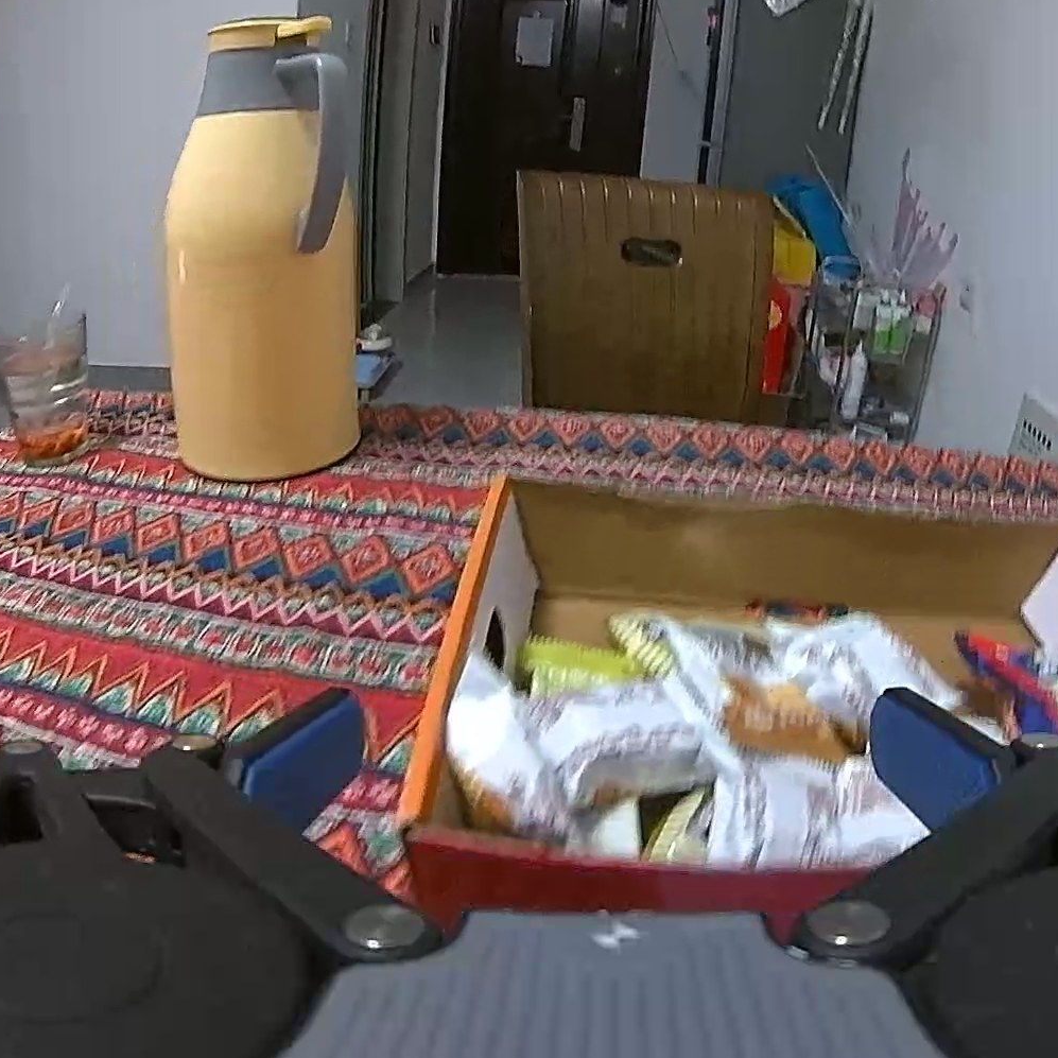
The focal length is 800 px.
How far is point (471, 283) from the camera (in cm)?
445.6
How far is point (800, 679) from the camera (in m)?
0.322
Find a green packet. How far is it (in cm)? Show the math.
Pixel: (557, 664)
Endpoints: (519, 666), (636, 666)
Size in pixels = 636 - 519 = 117 px
True size ≈ 5.1 cm
Distance = focal length · true size / size in pixels = 800 · 5.1 / 117 = 34.9 cm
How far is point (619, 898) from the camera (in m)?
0.196
